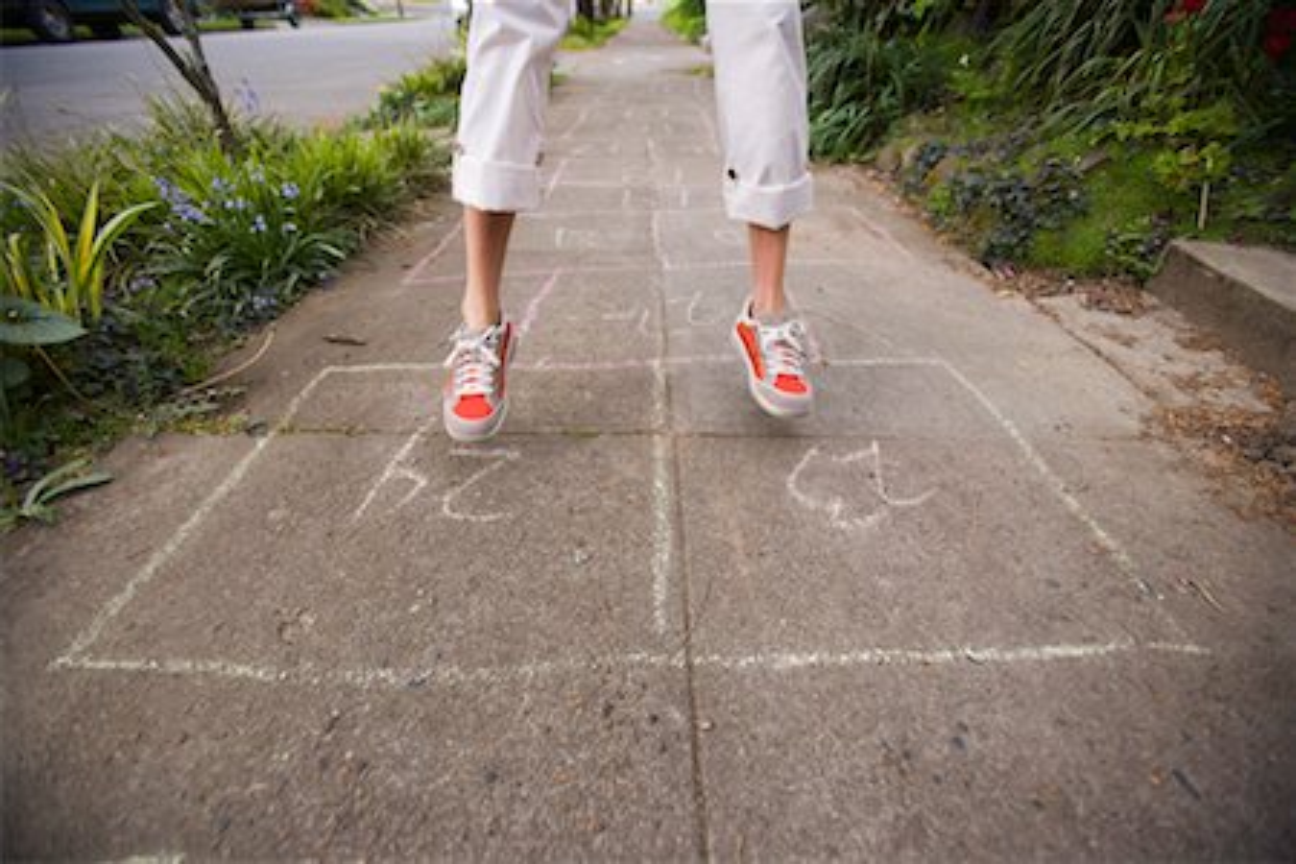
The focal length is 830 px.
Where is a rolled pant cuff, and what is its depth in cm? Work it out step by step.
Location: (770, 203)
Endpoints: (727, 205), (813, 200)
Span in the image = √((813 - 727)² + (205 - 200)²) = 86 px
True span ≈ 13.3 cm
Depth = focal length × true span / span in the image = 830 × 13.3 / 86 = 128.4 cm
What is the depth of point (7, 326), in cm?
122.6
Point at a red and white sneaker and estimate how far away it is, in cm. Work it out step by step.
Location: (476, 381)
Endpoints: (465, 439), (491, 326)
Span in the image = √((491 - 465)² + (439 - 326)²) = 116 px
True span ≈ 18.0 cm
Depth = focal length × true span / span in the image = 830 × 18.0 / 116 = 128.8 cm
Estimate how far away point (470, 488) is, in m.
1.223
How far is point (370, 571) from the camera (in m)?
1.075
